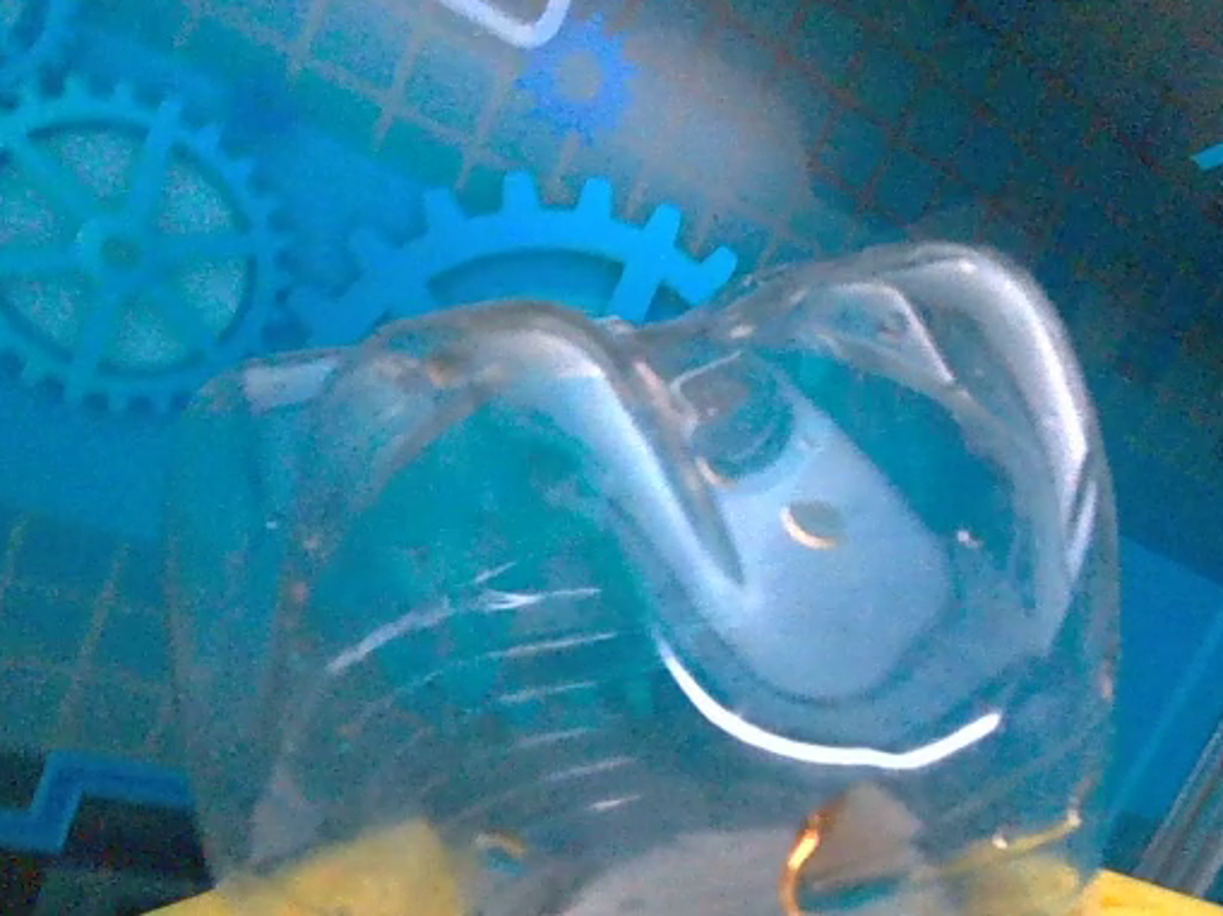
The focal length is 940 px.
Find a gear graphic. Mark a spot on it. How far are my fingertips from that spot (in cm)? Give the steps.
Where the fingertips would meet: at (711, 893), depth ≈ 9.3 cm
Gear graphic: at (109, 244), depth ≈ 36.6 cm
Ahead = object depth − fingertip depth = 36.6 − 9.3 = 27.3 cm
Right of the fingertips ≈ -23.4 cm
Down from the fingertips ≈ -15.5 cm
Distance = √(ahead² + right² + down²) = √(27.3² + (-23.4)² + (-15.5)²) = 39.2 cm
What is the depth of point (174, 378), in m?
0.390
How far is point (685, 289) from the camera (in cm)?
46.5
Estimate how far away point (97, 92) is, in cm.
34.9
